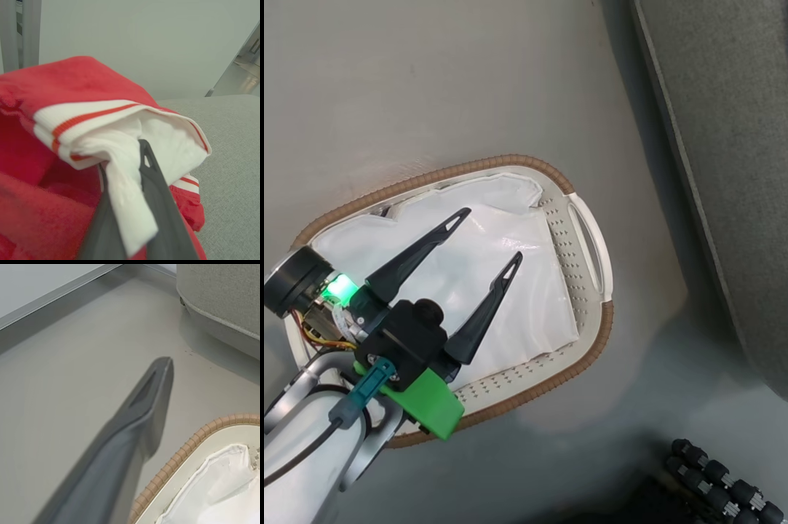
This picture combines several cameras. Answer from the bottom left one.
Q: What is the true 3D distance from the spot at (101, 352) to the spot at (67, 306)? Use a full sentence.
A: The 3D distance between the spot at (101, 352) and the spot at (67, 306) comes to 15.1 centimetres.
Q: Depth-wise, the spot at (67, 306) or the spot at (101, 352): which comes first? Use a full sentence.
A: Looking at the spot at (67, 306) and the spot at (101, 352), the camera sits closer to the spot at (101, 352).
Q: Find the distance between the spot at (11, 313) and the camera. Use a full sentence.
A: The camera's distance to the spot at (11, 313) comes out to 54.4 centimetres.
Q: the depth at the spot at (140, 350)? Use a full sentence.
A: From the viewpoint of this photo, the spot at (140, 350) is 54.5 centimetres away.
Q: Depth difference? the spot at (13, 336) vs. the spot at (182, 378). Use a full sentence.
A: Seen from the camera, the spot at (13, 336) lies further off than the spot at (182, 378) by about 10.7 centimetres.
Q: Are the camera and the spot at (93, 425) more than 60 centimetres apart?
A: no
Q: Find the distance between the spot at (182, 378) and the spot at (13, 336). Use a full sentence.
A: The spot at (182, 378) and the spot at (13, 336) sit about 30.9 centimetres from each other.
